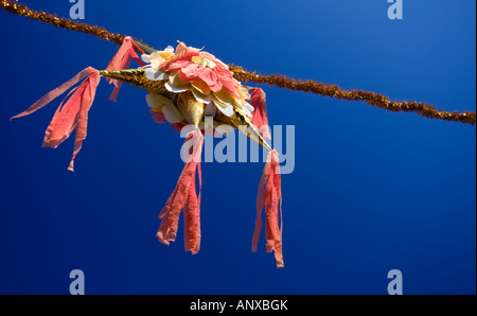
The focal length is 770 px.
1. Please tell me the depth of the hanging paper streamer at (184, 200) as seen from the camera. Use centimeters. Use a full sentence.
The hanging paper streamer at (184, 200) lies at roughly 215.5 cm from the camera.
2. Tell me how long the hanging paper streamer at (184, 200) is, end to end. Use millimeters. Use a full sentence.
The span of the hanging paper streamer at (184, 200) along its longest direction is 340 mm.
